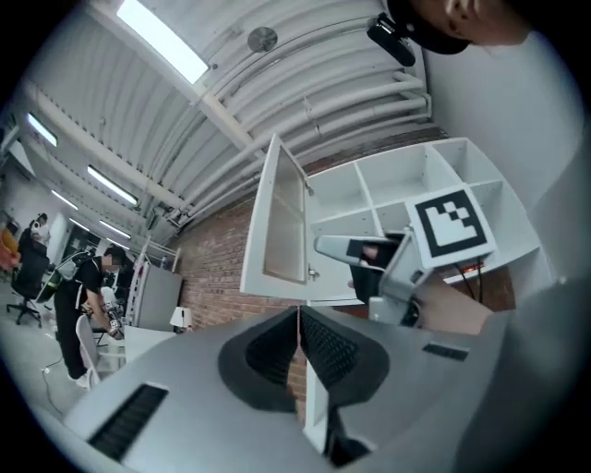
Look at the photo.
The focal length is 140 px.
| proximity winner the door @ (276, 222) vs the point at (261, 352) | the point at (261, 352) |
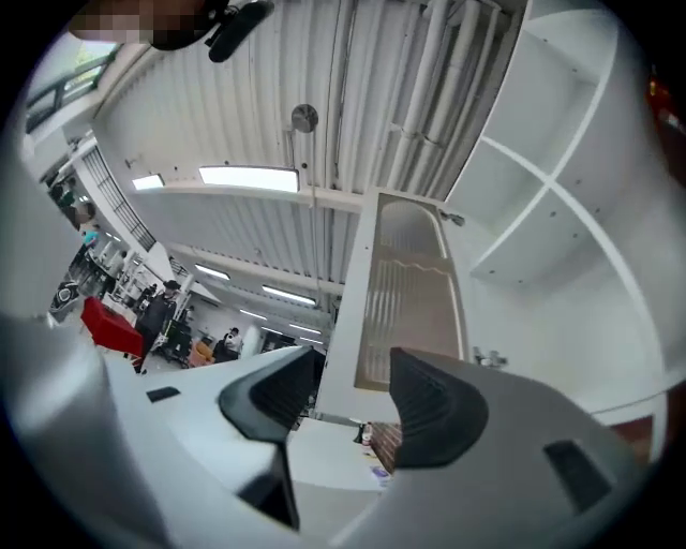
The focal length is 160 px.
| proximity winner the point at (344, 248) vs the door @ (403, 288) | the door @ (403, 288) |
